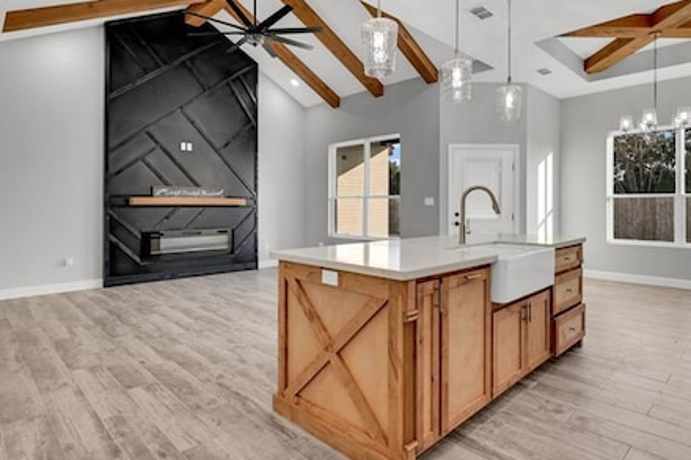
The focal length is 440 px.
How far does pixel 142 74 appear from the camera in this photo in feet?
20.5

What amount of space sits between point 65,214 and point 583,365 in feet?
20.0

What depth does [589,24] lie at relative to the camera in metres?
4.08

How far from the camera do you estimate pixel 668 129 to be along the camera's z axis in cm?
598

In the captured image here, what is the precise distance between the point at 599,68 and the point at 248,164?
18.2ft

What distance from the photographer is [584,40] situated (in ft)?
17.9

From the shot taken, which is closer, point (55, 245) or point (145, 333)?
point (145, 333)

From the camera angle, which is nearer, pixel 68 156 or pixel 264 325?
pixel 264 325

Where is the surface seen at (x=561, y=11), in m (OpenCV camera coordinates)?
(1.95, -1.98, 3.84)

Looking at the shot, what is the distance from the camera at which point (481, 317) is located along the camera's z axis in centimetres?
237

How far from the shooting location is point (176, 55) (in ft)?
21.6

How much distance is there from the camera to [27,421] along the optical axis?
2.47 m

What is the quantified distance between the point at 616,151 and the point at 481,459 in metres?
6.07

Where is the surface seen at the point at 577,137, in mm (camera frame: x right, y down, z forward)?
(3656, -1476, 6823)

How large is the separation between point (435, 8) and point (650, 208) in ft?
15.2

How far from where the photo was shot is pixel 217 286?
619 centimetres

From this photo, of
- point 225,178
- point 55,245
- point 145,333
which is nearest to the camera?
point 145,333

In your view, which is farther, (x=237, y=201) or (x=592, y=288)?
(x=237, y=201)

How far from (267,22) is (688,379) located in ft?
16.5

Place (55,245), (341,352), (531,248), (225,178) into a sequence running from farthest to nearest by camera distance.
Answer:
(225,178), (55,245), (531,248), (341,352)

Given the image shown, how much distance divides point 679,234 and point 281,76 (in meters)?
6.66

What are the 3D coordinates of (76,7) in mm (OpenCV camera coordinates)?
(-3189, -2652, 5093)

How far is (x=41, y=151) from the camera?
5.56m
